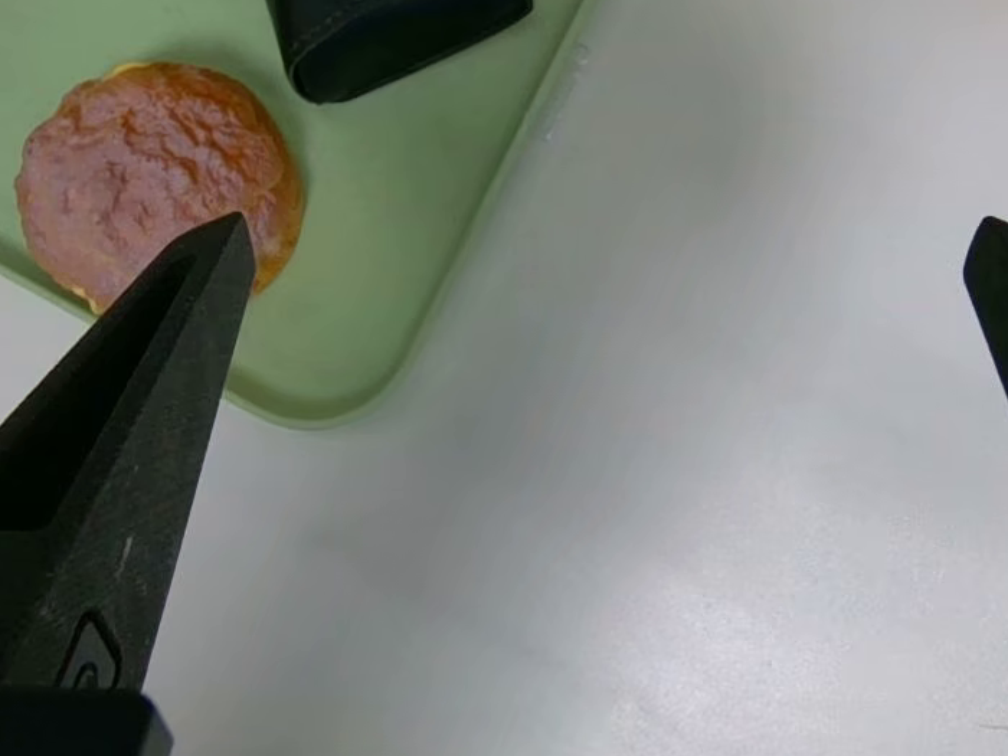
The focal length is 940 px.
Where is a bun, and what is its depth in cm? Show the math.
Pixel: (143, 167)
Edge pixels: (16, 202), (297, 164)
Apparent span = sqrt((297 - 16)^2 + (202 - 164)^2) = 284 px
True span ≈ 7.3 cm
Depth = focal length * true span / apparent span = 940 * 7.3 / 284 = 24.2 cm
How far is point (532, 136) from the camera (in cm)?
28.0
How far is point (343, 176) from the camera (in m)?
0.285
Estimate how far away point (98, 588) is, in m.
0.076
